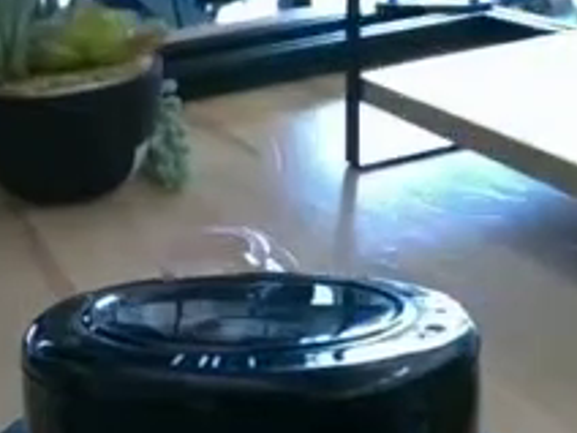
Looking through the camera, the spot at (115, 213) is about 407 millimetres away.
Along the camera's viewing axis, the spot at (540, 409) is 270 millimetres out.
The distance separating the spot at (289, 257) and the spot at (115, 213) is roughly 94 millimetres.
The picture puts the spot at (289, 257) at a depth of 363 millimetres.
